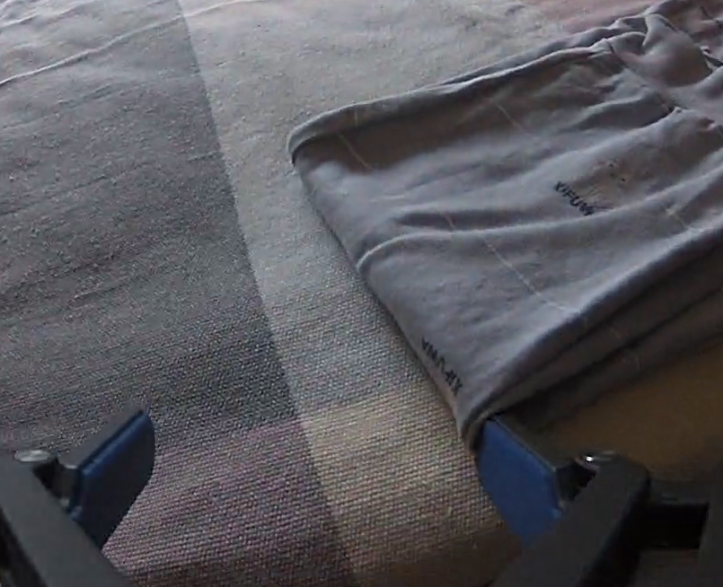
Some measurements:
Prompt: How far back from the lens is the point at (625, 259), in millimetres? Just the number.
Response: 177

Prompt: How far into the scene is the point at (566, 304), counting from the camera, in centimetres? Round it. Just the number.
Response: 17

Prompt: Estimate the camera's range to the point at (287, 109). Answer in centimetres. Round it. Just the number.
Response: 27

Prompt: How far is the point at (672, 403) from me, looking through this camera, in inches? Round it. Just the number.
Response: 7

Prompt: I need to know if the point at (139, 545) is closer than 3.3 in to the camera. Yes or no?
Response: No.

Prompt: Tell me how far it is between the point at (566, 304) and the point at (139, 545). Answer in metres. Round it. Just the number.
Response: 0.13

